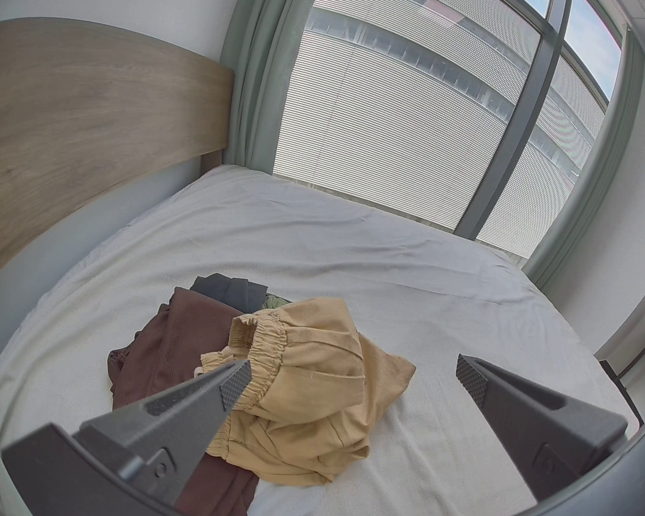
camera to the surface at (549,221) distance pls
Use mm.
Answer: The surface at (549,221) sits about 1183mm away.
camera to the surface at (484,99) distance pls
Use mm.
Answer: The surface at (484,99) sits about 915mm away.
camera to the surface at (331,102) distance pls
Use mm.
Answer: The surface at (331,102) sits about 1014mm away.
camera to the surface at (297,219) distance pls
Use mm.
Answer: The surface at (297,219) sits about 762mm away.
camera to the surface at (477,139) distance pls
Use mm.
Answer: The surface at (477,139) sits about 1063mm away.
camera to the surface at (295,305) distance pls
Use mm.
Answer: The surface at (295,305) sits about 274mm away.
